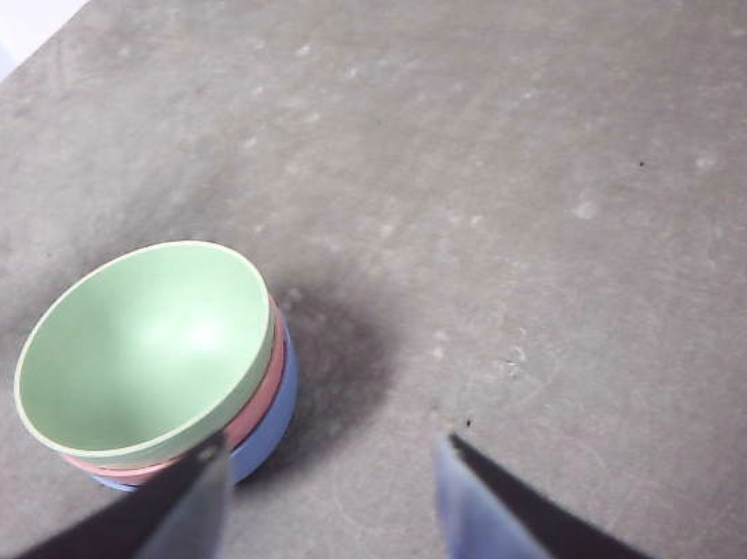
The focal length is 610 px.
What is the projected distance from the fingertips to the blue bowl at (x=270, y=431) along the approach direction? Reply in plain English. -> Along where the gripper points, the separation between its tips and the blue bowl at (x=270, y=431) is 18.8 cm.
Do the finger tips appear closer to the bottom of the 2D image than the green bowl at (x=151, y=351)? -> Yes.
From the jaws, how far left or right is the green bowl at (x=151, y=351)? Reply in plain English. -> Lining my fingers up with the green bowl at (x=151, y=351) takes a sideways move of 12.0 cm to the left.
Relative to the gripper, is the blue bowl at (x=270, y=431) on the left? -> yes
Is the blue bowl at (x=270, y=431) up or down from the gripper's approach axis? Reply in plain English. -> In the end effector's frame, the vertical direction toward the blue bowl at (x=270, y=431) is down.
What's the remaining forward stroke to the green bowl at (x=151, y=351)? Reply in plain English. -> The approach-axis offset between the TCP and the green bowl at (x=151, y=351) is 25.8 cm.
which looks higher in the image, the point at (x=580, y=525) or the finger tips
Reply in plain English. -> In the image, the finger tips appear higher than the point at (x=580, y=525).
